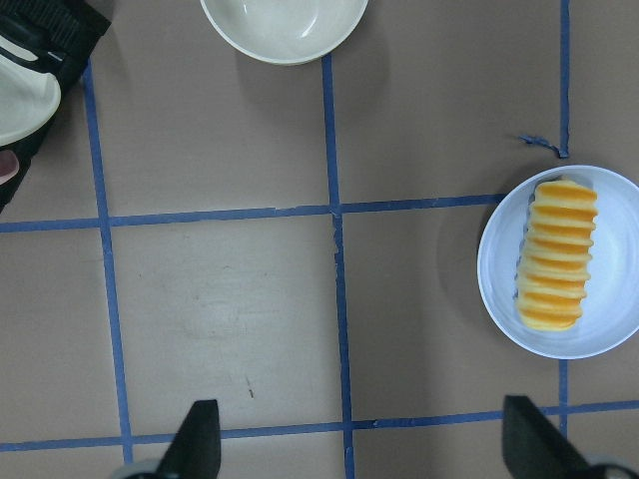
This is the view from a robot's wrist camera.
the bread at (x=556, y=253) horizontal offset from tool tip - 0.213m right.
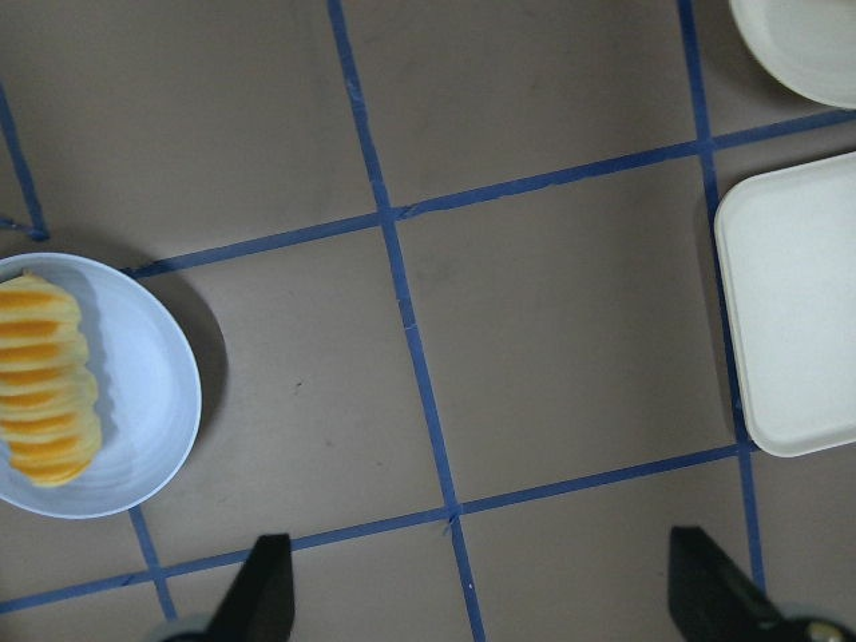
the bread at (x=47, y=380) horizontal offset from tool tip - 0.279m left.
